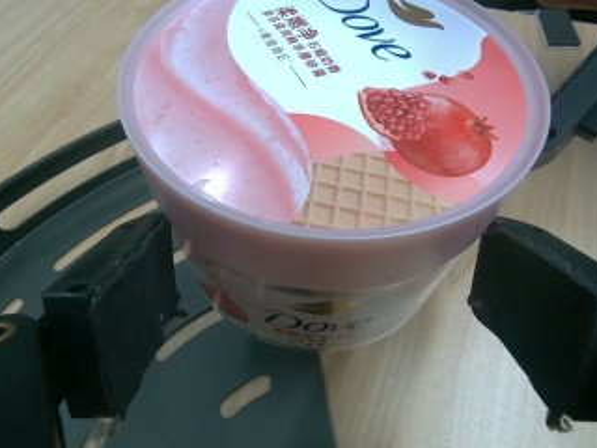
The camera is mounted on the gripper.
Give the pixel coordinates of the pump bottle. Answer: I don't see a pump bottle.
Give the depth of the point at column 306, row 249 relative to the camera. Answer: 64 mm
Can you see the black slotted plate? True or false? Answer: True
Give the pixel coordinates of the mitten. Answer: I can't spot any mitten.
